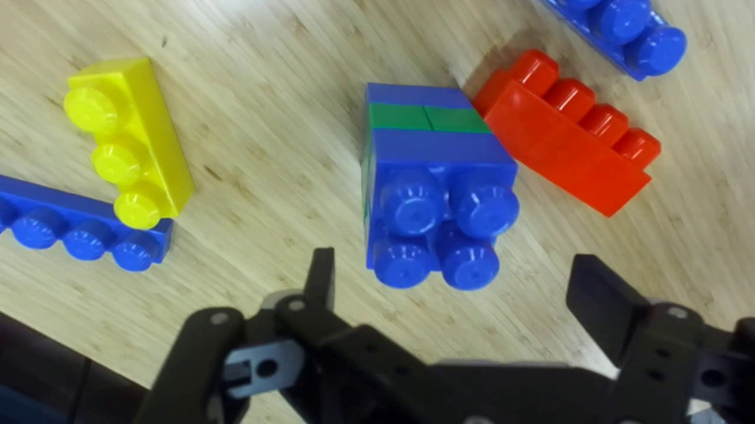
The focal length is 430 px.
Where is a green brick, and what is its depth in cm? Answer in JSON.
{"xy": [449, 119], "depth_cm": 23.4}
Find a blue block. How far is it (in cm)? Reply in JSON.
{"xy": [384, 93], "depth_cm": 26.6}
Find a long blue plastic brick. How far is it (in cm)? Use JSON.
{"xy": [48, 215], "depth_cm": 30.0}
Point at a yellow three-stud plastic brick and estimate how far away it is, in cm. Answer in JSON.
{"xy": [114, 105], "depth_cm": 23.4}
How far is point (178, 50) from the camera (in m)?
0.27
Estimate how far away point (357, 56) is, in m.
0.28
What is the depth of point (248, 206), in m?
0.34
